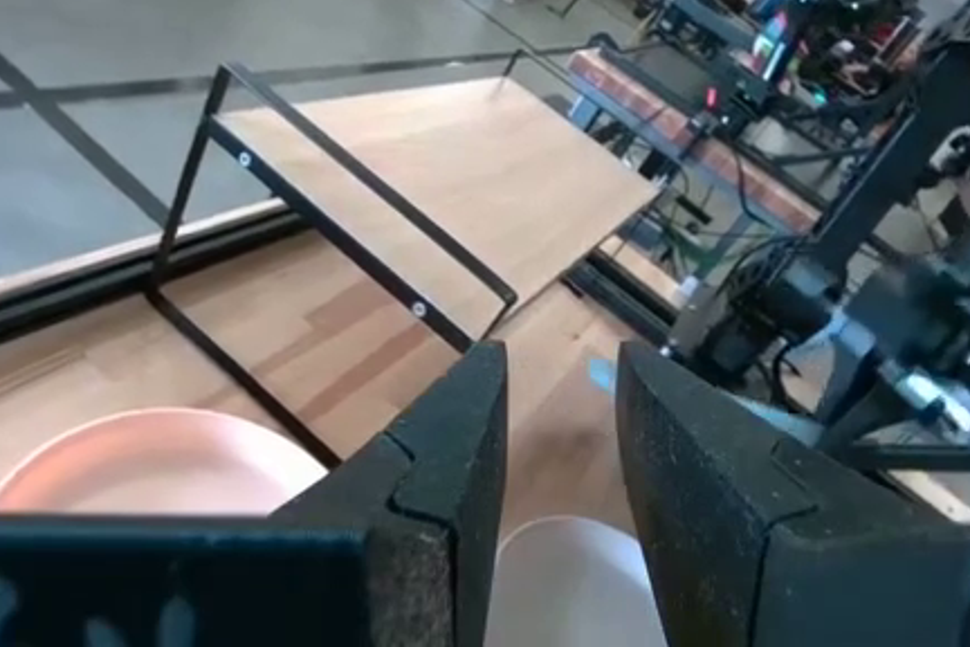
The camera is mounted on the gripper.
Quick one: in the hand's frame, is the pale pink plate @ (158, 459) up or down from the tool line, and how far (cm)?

Down by 18.6 centimeters.

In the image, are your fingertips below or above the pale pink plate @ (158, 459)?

Above.

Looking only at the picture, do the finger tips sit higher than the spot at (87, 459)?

Yes.

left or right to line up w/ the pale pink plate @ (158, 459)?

Left.

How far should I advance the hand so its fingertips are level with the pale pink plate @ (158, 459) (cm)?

Approx. 23.3 centimeters.

